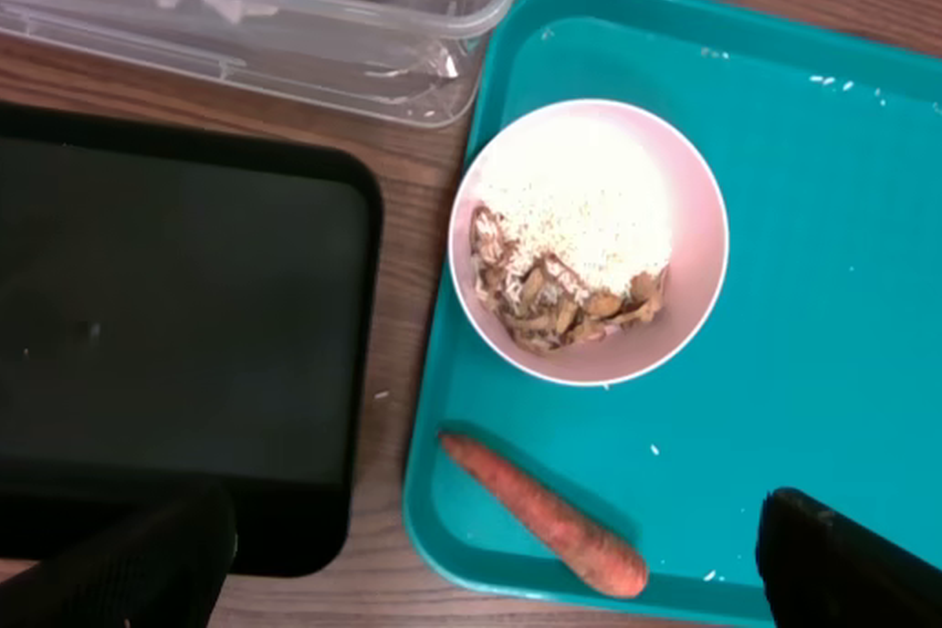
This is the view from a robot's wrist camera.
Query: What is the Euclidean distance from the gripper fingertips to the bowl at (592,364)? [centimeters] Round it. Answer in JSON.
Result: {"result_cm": 18}
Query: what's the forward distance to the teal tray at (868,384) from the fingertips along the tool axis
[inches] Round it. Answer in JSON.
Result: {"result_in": 8}
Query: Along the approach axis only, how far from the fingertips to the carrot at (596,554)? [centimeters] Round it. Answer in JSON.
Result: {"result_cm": 13}
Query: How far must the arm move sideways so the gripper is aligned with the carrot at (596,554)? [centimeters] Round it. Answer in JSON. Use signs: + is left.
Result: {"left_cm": -5}
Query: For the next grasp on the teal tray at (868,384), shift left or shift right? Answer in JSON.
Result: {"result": "right"}
